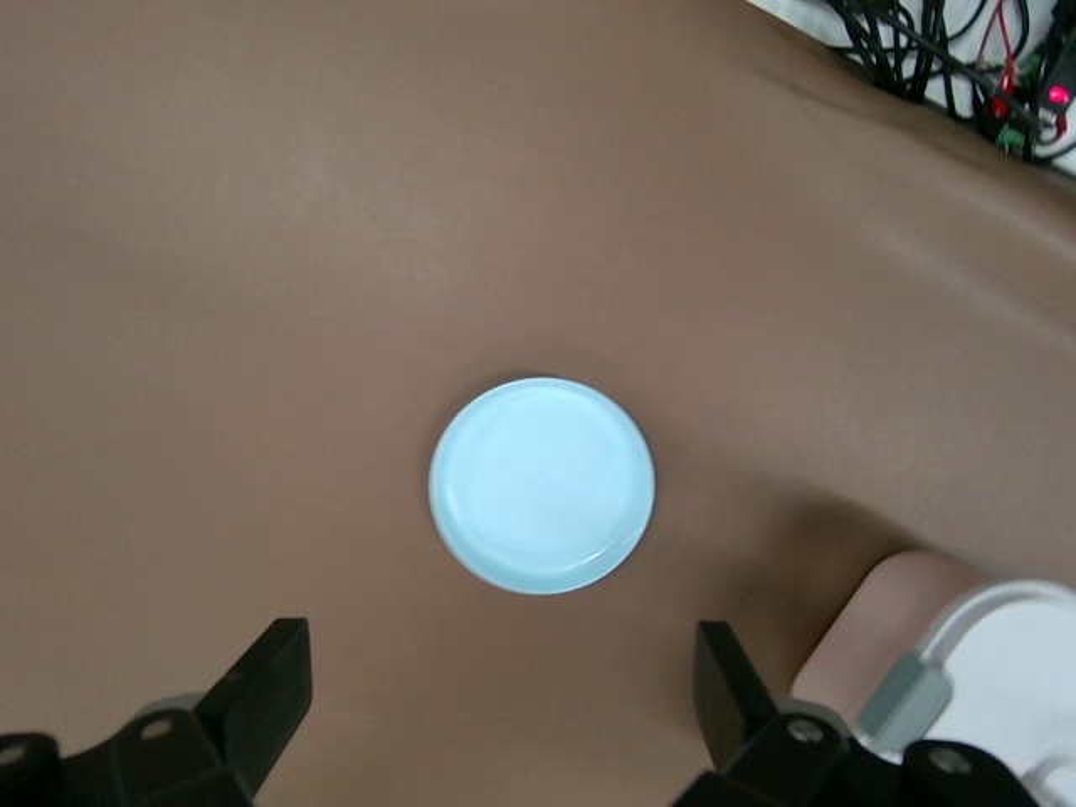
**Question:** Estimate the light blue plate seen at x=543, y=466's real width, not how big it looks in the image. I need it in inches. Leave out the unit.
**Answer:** 7.4

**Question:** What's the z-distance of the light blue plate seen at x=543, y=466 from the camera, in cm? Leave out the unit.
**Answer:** 55.7

